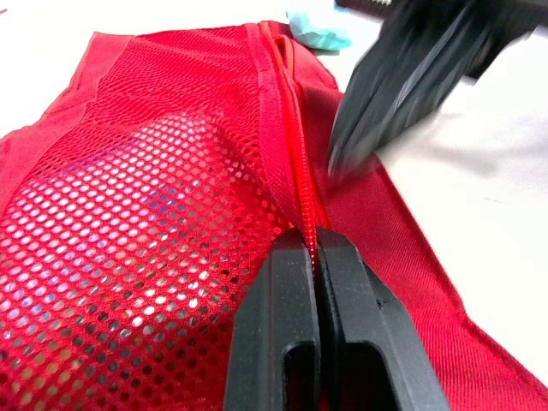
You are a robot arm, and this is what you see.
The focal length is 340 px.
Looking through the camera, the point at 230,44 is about 22.9 cm away.
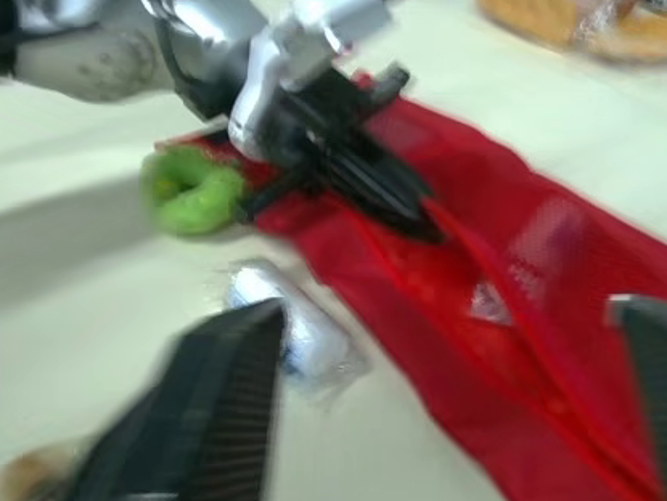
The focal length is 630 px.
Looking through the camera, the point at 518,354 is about 29.0 cm away.
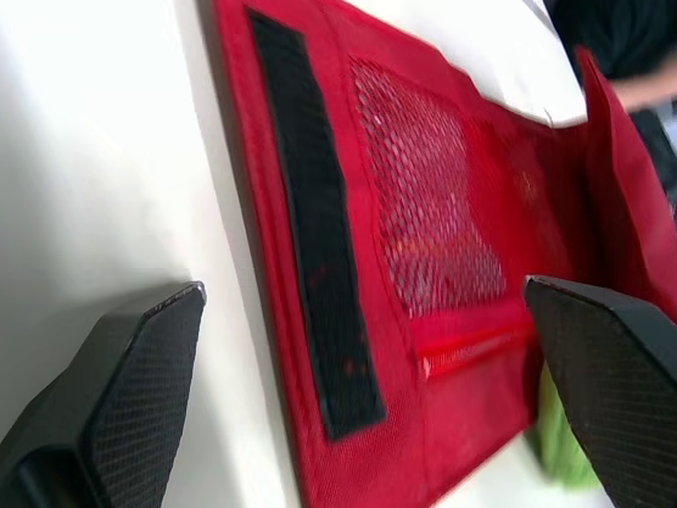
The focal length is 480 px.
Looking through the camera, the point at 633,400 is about 6.9 cm away.
